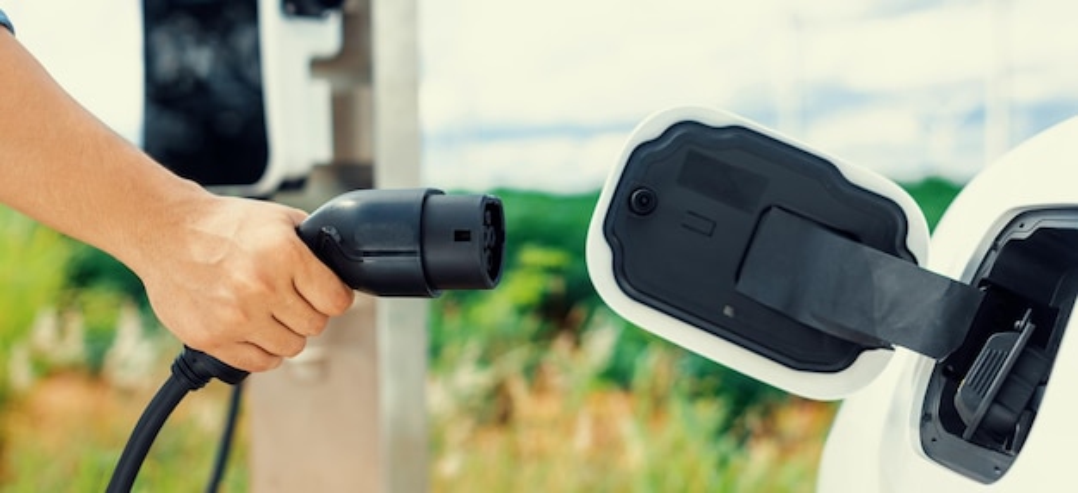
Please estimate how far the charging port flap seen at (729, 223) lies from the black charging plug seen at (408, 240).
Going straight from the charging port flap seen at (729, 223) to the black charging plug seen at (408, 240) covers 19.3 centimetres.
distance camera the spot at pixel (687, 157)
The spot at pixel (687, 157) appears at a camera distance of 97.7 centimetres.
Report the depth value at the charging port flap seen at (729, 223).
The charging port flap seen at (729, 223) sits 97.6 centimetres from the camera.
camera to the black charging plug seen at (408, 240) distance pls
Measured from the camera, the black charging plug seen at (408, 240) is 106.3 centimetres away.
